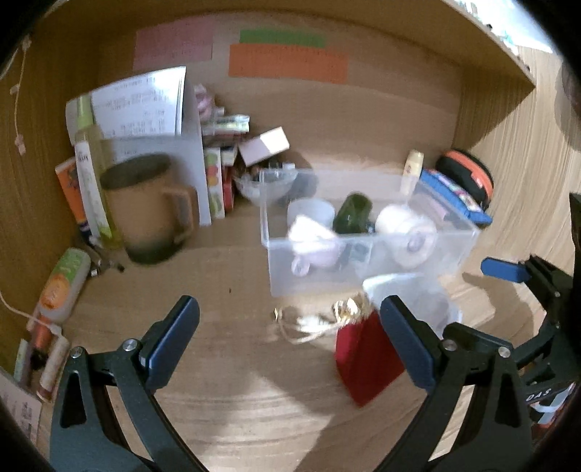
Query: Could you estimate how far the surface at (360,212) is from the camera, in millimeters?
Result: 280 mm.
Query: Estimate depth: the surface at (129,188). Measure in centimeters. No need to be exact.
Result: 17 cm.
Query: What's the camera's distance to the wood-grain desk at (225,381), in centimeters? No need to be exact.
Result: 14 cm.
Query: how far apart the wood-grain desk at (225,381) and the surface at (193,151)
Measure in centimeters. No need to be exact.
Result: 25 cm.
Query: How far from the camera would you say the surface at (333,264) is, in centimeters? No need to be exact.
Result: 20 cm.
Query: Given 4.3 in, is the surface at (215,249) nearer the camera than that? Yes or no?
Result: No.
